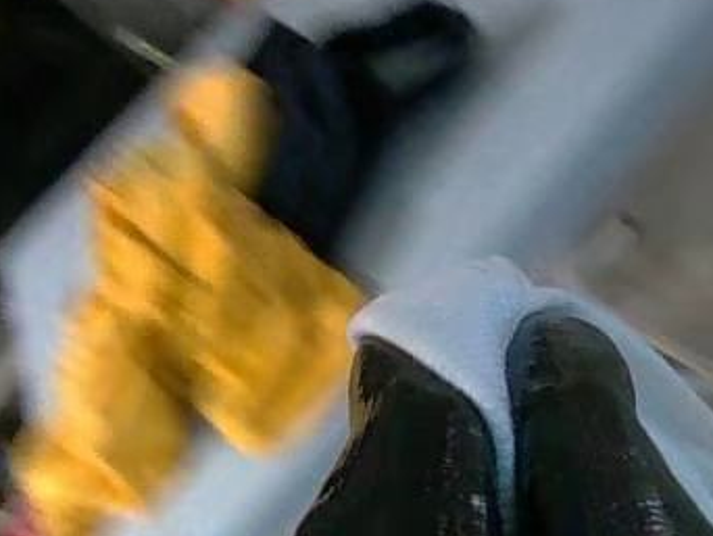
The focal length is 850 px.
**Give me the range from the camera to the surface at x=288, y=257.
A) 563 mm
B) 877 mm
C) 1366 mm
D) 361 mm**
A

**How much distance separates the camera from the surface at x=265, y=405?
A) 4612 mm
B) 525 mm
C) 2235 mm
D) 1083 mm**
B

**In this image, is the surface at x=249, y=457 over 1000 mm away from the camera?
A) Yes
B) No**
B

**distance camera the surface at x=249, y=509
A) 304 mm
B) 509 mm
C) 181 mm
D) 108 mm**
B

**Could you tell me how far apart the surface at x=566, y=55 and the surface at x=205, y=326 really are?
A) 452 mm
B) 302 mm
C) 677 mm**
B

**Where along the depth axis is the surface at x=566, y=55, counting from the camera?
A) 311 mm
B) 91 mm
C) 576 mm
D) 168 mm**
C

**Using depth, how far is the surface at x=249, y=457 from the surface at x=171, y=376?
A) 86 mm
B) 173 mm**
A

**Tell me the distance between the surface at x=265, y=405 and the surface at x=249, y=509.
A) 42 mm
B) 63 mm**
B

